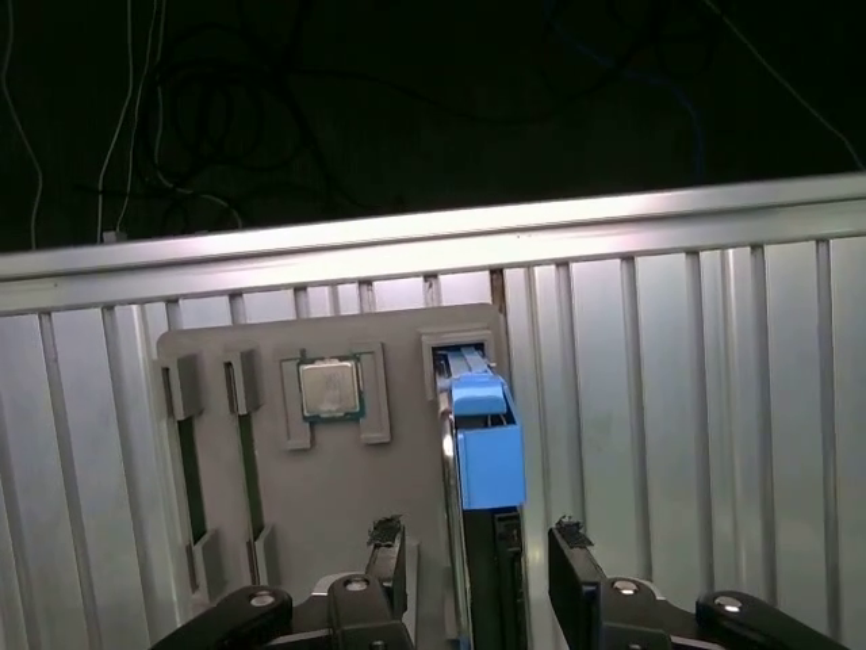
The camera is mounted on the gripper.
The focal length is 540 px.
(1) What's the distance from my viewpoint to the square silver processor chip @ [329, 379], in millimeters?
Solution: 308 mm
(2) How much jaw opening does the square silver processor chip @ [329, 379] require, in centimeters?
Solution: 3.5 cm
